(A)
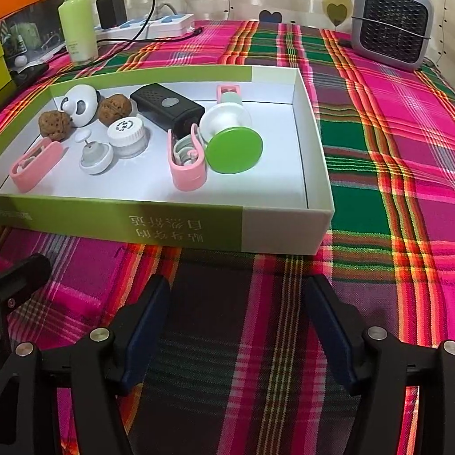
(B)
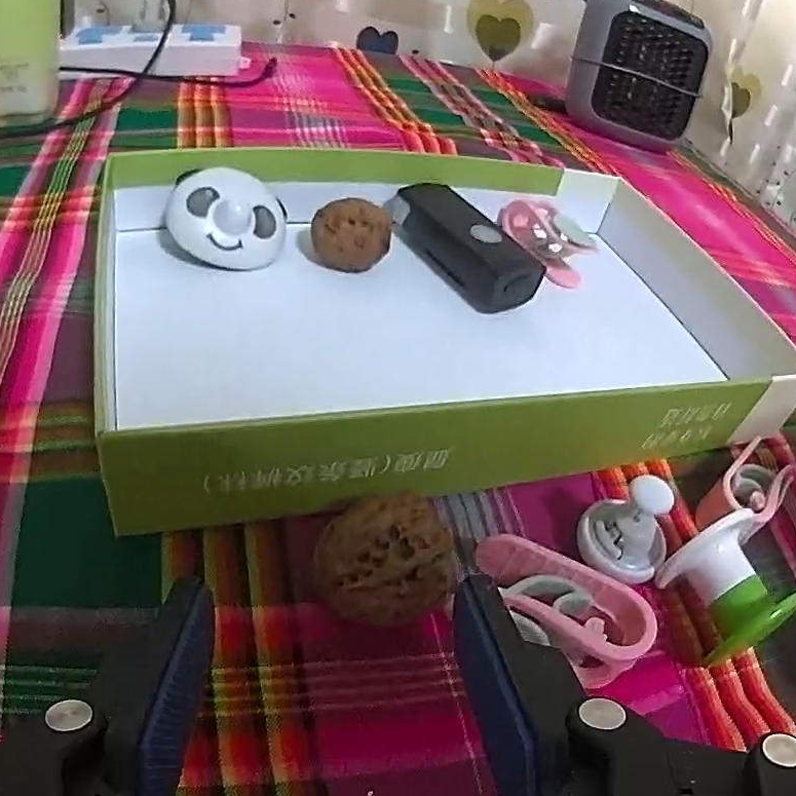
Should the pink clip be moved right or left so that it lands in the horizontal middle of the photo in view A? right
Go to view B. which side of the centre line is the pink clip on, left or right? right
